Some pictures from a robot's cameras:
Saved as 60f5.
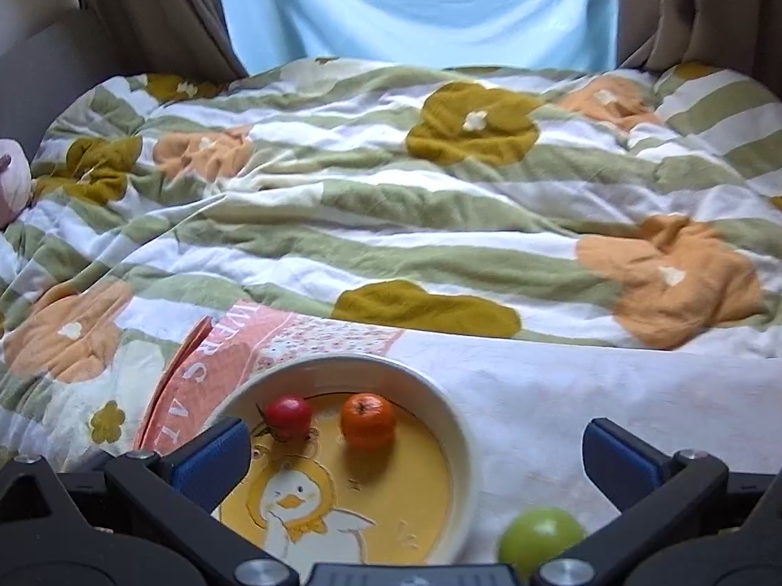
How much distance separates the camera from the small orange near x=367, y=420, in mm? 339
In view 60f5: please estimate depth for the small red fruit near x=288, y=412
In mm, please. 352
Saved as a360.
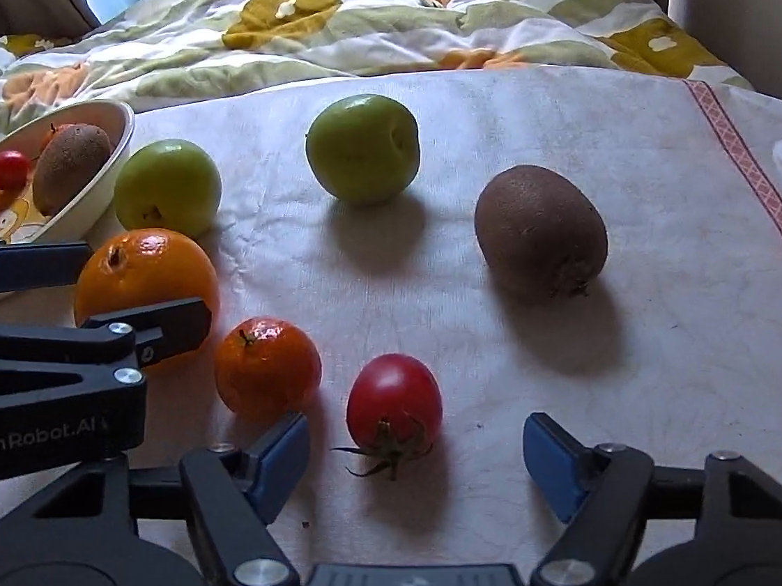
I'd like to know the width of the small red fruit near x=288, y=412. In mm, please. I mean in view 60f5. 34
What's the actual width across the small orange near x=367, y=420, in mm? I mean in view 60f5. 38
